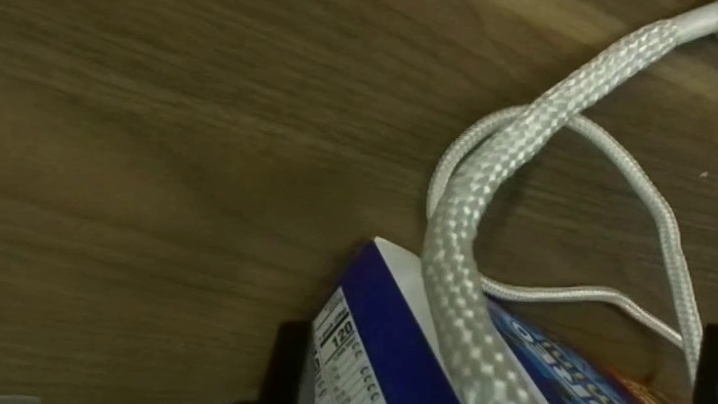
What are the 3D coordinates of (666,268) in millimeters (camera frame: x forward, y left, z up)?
(317, -137, -30)

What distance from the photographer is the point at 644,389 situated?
1.112 ft

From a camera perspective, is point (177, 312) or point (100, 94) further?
point (177, 312)

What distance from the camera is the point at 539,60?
0.264 meters

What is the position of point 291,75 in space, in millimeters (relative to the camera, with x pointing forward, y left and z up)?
(245, 22, 42)

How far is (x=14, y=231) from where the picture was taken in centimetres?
24.6

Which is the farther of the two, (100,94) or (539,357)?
(539,357)

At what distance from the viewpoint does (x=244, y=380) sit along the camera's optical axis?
0.302 m

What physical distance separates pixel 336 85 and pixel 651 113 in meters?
0.131

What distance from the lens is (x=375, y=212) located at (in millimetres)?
278

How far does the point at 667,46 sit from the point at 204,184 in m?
0.176

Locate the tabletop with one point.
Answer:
(36, 186)

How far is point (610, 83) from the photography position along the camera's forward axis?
10.33 inches

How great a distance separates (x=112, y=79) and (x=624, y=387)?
0.795 ft

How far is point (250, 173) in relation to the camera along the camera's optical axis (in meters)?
0.258

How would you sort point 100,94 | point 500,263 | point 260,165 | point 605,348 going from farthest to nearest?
point 605,348, point 500,263, point 260,165, point 100,94

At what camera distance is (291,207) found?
0.268 metres

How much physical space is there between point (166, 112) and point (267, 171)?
0.133 ft
